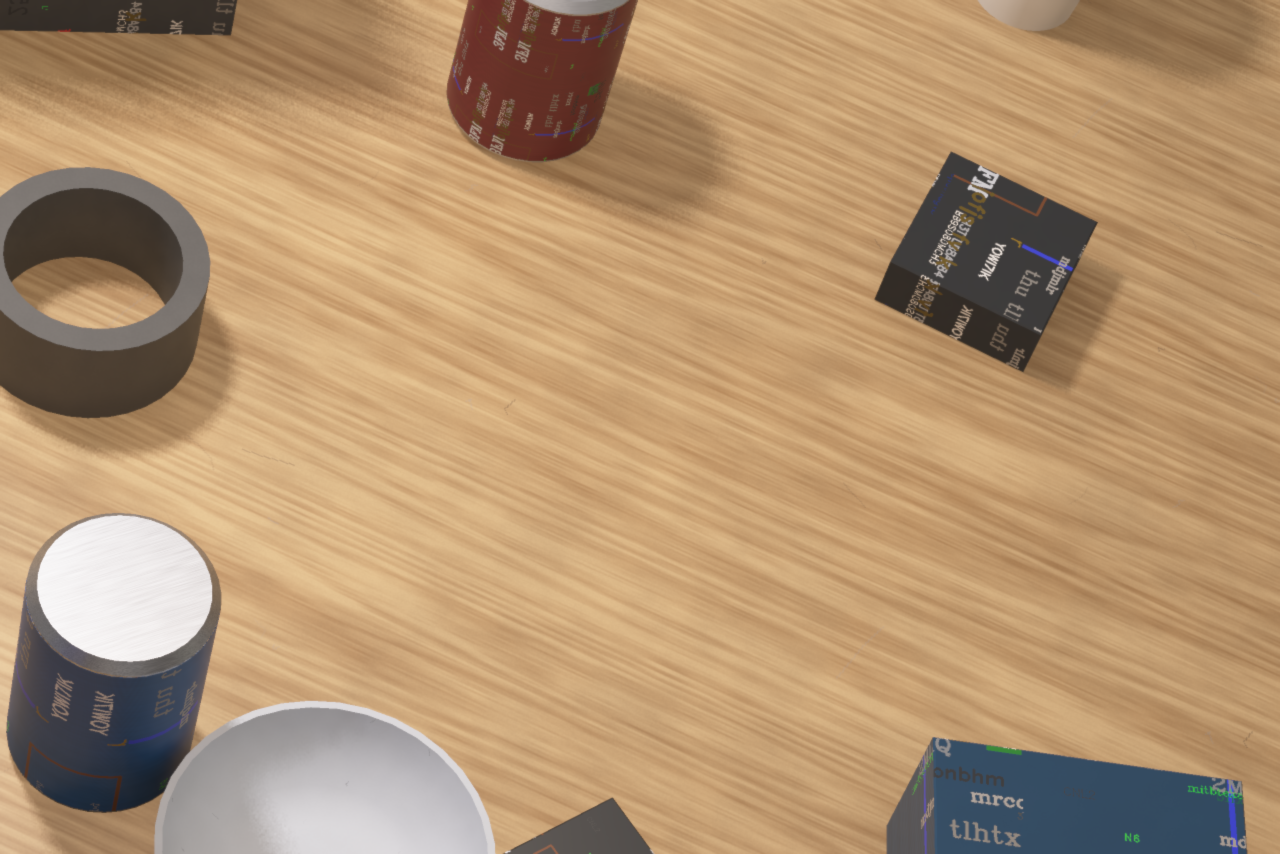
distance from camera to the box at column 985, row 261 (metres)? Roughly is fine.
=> 1.7 m
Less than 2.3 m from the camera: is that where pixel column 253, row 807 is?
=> yes
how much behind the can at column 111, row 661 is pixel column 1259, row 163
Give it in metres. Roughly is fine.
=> 0.4 m
